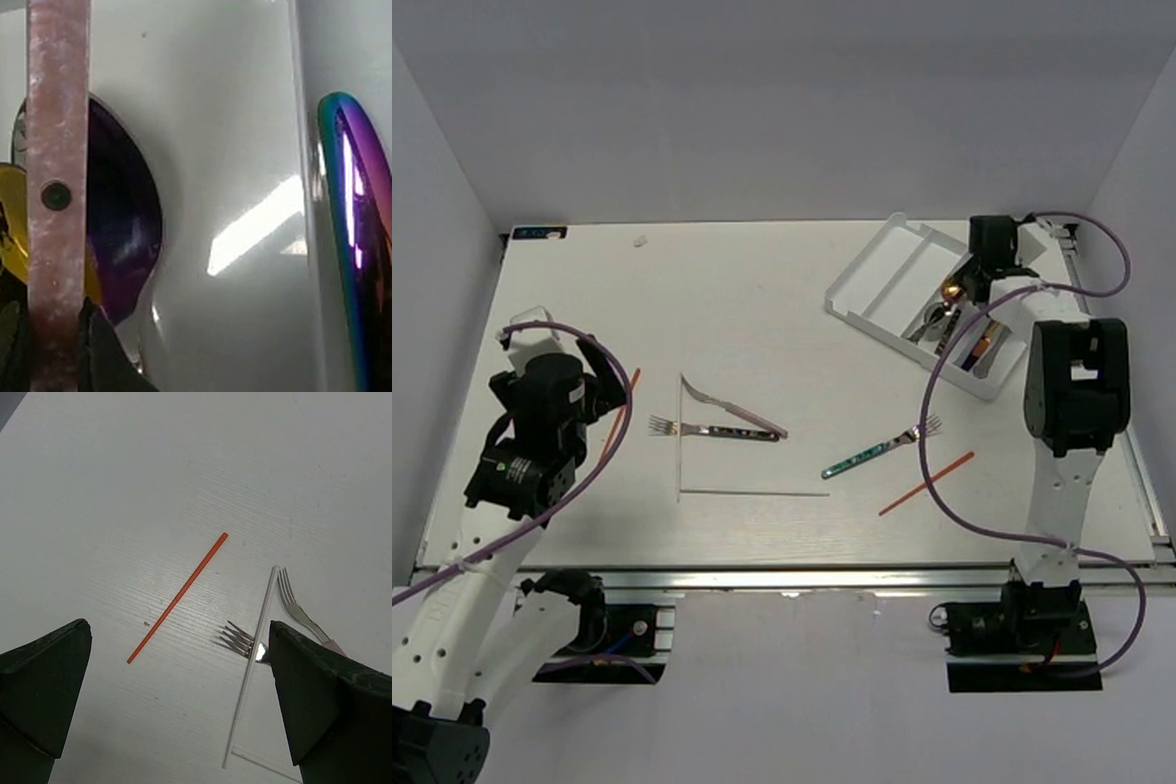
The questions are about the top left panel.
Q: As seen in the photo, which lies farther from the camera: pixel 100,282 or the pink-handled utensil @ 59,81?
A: Pixel 100,282.
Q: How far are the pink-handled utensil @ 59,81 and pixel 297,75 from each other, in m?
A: 0.069 m.
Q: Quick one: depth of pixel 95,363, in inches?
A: 4.1 in.
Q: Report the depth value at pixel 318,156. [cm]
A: 18.8 cm.
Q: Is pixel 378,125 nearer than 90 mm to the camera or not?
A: No.
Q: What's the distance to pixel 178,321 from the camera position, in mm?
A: 194 mm.
